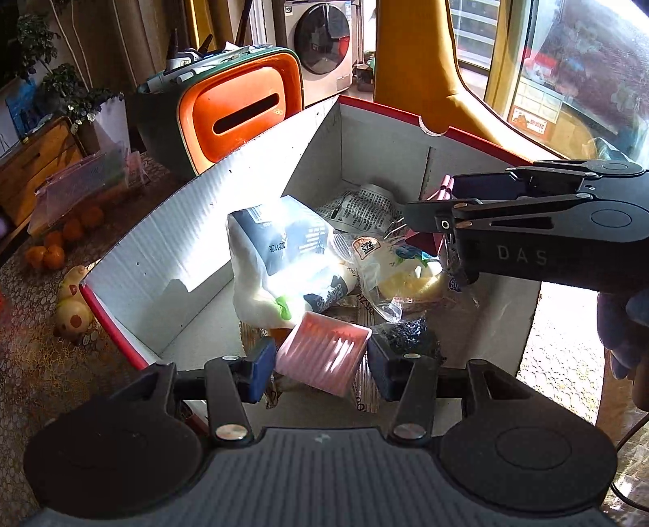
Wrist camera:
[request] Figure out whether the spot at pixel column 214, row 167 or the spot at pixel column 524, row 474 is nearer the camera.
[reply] the spot at pixel column 524, row 474
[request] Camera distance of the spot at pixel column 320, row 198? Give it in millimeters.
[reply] 323 millimetres
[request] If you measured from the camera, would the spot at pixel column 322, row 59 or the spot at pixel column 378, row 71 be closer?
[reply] the spot at pixel column 378, row 71
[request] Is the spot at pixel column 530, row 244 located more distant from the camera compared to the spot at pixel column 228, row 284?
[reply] no
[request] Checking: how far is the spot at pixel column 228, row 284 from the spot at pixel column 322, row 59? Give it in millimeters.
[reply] 1840 millimetres
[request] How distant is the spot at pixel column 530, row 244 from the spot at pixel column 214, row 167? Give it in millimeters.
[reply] 192 millimetres
